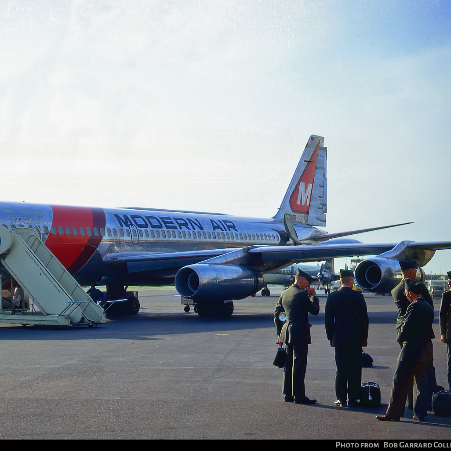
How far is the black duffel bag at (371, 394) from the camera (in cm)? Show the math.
Edges: (370, 381), (370, 406)
True size ≈ 30.4 cm
Size in pixels = 406 − 381 = 25 px
Focal length ≈ 630 px
Distance = focal length × true size ÷ size in pixels = 630 × 30.4 ÷ 25 = 766.1 cm
